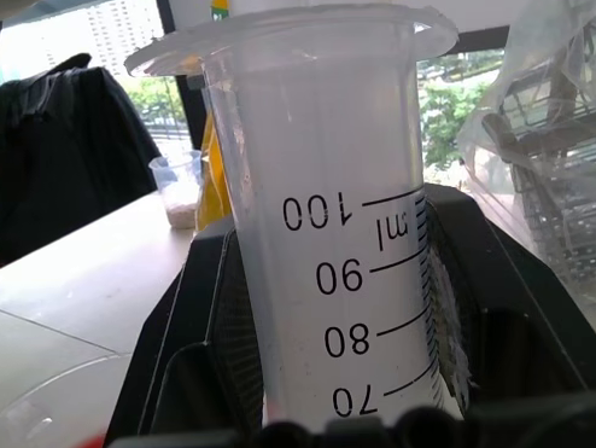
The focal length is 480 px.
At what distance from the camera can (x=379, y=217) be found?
0.075 metres

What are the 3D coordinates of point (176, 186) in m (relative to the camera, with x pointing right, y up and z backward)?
(-0.163, 0.051, -0.636)

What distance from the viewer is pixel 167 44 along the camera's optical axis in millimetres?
71

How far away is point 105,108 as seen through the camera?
3.139 ft

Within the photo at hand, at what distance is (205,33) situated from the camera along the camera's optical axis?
0.069 meters

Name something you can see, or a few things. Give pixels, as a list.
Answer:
- clear barrel (328, 238)

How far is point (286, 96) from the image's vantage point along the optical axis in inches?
2.77

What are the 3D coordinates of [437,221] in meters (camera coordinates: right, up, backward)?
(0.023, 0.000, -0.081)

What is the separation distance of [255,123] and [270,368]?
0.140ft

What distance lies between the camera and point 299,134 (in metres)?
0.071

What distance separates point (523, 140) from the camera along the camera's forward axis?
0.290 metres

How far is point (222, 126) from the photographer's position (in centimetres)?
7.9

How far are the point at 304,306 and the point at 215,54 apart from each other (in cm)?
4.2

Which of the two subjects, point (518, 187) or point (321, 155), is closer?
point (321, 155)

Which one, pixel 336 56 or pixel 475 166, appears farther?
pixel 475 166

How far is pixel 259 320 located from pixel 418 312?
1.06 inches

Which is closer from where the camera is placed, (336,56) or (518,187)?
(336,56)
